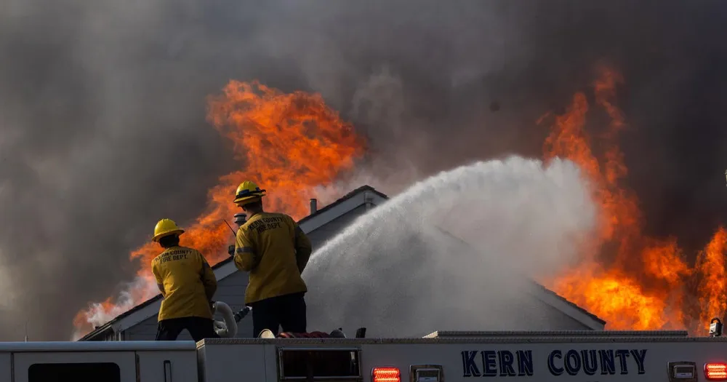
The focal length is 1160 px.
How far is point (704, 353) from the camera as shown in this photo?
24.5 feet

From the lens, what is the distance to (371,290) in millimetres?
18219

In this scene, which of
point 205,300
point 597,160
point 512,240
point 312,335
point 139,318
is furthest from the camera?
point 597,160

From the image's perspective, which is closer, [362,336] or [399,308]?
[362,336]

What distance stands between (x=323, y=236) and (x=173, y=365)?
12.5m

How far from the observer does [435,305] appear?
18297 millimetres

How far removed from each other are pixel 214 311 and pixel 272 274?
24.6 inches

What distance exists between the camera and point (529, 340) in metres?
7.14

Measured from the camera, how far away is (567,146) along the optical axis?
116 feet

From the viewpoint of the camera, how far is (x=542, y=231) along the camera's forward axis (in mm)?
23828

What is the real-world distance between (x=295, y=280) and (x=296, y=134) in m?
25.8

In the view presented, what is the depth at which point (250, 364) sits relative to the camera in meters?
6.39

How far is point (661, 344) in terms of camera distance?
7410mm

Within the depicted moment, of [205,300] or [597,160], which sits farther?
[597,160]

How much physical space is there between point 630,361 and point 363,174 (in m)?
29.8

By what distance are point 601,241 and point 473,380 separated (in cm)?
2383

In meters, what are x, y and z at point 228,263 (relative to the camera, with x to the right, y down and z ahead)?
(-2.09, 1.12, 17.92)

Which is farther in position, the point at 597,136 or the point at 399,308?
the point at 597,136

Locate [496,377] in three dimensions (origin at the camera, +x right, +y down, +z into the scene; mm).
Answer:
(801, 1128, 6977)

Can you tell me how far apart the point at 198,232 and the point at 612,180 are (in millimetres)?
11999

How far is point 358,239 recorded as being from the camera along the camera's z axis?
58.6 feet

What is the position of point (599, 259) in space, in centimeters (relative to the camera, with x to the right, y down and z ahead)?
(609, 176, 2983)

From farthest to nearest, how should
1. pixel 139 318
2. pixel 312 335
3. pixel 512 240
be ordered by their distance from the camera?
pixel 512 240
pixel 139 318
pixel 312 335
